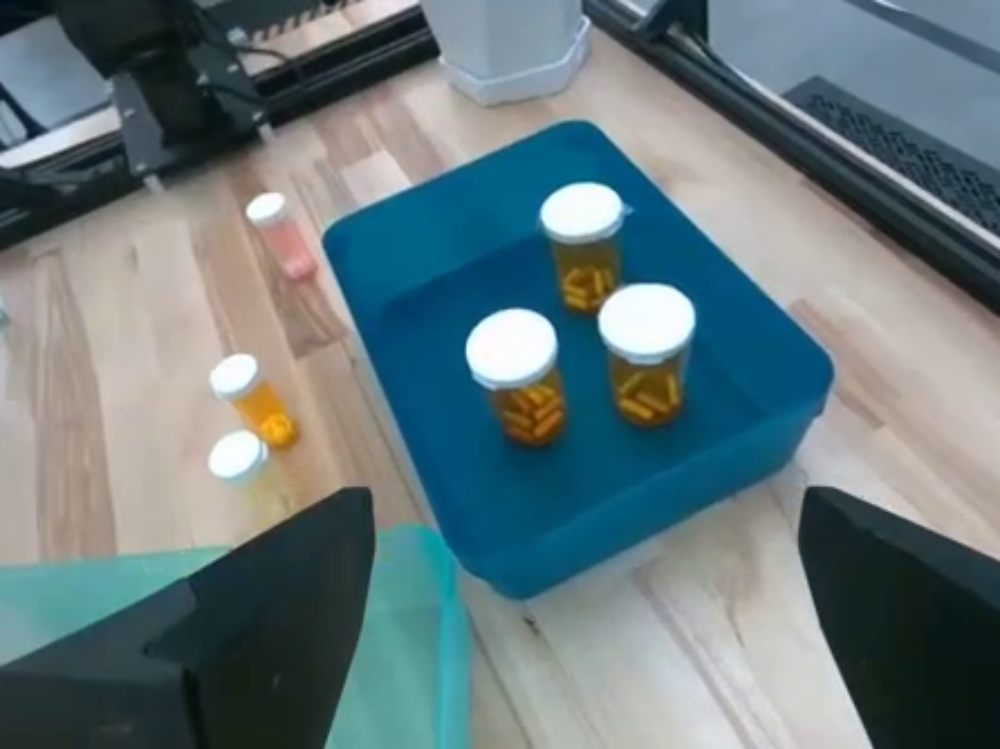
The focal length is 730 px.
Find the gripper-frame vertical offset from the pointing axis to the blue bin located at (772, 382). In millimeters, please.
69 millimeters down
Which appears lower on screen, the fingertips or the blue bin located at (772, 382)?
the fingertips
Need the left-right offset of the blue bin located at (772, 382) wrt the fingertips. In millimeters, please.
120 millimeters to the right
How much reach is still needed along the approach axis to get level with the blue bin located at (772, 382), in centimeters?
25.1 centimeters
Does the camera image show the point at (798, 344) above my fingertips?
yes
